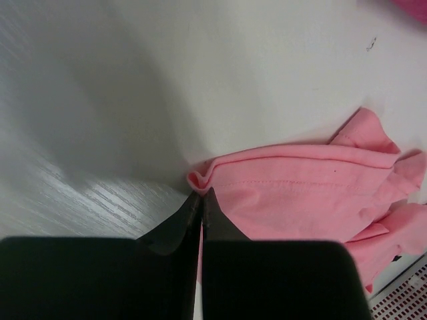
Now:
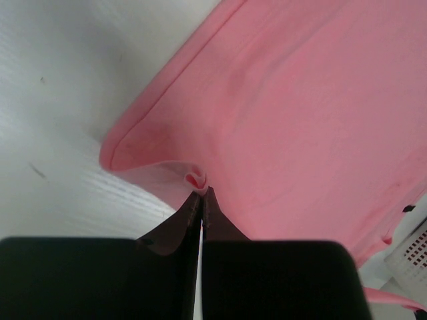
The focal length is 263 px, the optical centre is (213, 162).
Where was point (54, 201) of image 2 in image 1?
hidden
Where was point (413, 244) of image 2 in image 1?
[381, 302]
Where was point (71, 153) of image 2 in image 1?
hidden
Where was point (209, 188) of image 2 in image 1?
on the gripper
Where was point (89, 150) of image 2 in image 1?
hidden
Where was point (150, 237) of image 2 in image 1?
on the gripper
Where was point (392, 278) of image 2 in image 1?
out of view
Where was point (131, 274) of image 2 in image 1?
on the gripper
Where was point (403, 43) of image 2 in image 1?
out of view
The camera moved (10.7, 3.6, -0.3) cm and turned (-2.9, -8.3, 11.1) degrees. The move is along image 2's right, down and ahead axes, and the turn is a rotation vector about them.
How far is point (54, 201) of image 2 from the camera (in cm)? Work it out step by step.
Match in image 1: hidden, so can't triangulate
Estimated depth ≈ 17.9 cm
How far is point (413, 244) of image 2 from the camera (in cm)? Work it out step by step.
Match in image 1: (381, 302)
Lens distortion: small
Corrected for the turn = (381, 302) rotated by (2.9, 8.3, -11.1) degrees = (462, 259)
Shift in x = 462 - 413 = 49 px
Pixels from centre = 462 - 213 = 249 px
Depth = (focal length · move right - pixels from centre · move ahead) / shift = (263 · 10.7 - 249 · (-0.3)) / 49 = (2814.1 - (-74.7)) / 49 = 2888.8 / 49 = 59.0 cm
